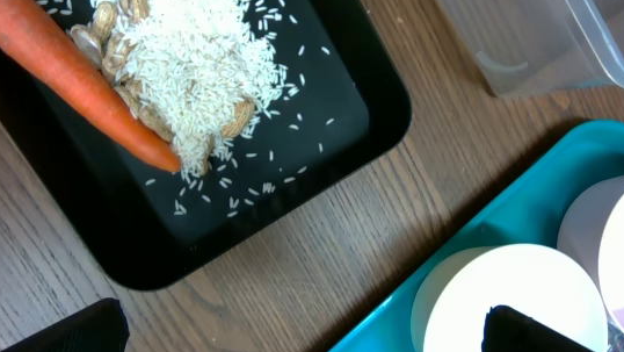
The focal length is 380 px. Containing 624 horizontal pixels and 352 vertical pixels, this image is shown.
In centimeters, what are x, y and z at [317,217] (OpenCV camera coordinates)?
(0.3, 2.7, 24.6)

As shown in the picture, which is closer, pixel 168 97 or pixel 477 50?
pixel 168 97

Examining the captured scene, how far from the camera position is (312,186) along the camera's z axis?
9.02 inches

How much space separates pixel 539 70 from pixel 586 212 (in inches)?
4.24

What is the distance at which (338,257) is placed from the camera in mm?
250

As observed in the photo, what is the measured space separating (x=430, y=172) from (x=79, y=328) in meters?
0.228

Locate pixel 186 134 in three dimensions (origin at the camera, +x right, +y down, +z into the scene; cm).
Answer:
(-7.3, -2.4, 21.7)

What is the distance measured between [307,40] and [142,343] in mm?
216

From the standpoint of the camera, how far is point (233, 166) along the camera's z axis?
233mm

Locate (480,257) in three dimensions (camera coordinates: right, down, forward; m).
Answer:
(0.095, 0.046, 0.212)

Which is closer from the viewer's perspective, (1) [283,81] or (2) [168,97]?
(2) [168,97]

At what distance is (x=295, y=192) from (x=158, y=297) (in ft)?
0.353

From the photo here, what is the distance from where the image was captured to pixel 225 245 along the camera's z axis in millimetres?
206

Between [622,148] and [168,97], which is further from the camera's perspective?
[622,148]

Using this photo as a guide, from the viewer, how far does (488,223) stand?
26.4 centimetres

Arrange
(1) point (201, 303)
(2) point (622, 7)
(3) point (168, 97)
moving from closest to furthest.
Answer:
(3) point (168, 97)
(1) point (201, 303)
(2) point (622, 7)

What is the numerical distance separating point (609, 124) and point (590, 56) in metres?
0.124

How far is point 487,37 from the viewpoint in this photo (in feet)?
0.766

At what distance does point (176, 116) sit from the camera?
0.699 ft

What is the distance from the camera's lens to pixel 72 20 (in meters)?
0.213

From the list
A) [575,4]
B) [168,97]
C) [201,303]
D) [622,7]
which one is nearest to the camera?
[575,4]

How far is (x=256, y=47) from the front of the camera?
23.1cm

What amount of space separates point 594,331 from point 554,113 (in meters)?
0.149
